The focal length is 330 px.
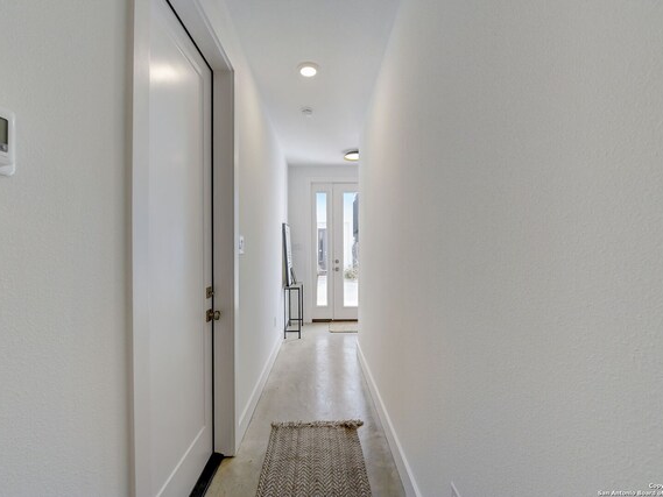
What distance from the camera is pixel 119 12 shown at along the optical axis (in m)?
0.88

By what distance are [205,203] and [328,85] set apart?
149 cm

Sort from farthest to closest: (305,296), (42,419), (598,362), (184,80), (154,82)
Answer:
(305,296), (184,80), (154,82), (42,419), (598,362)

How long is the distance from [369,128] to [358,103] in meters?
0.28

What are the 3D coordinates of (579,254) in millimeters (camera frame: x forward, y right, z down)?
(572, 423, 10)

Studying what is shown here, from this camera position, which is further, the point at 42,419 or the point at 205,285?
the point at 205,285

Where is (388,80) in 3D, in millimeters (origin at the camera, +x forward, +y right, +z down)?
(2105, 361, -1066)

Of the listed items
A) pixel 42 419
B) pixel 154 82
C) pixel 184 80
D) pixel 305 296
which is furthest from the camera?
pixel 305 296

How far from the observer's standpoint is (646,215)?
46cm

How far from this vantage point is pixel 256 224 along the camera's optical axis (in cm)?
271

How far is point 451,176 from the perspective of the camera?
1.12m

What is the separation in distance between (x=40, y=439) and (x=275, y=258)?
3.10 meters

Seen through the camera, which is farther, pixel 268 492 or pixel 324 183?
pixel 324 183

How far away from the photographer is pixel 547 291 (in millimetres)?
654

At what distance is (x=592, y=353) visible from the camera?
545mm

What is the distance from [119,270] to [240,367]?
1386mm

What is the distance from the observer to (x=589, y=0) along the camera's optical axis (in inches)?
21.6

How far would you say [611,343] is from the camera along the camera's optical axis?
51 cm

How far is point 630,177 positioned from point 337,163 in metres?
4.75

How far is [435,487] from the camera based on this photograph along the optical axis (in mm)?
1261

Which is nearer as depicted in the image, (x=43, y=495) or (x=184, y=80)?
(x=43, y=495)

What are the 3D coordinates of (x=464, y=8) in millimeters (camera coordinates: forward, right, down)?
(1016, 404, -733)

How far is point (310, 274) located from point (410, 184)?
3.73 m
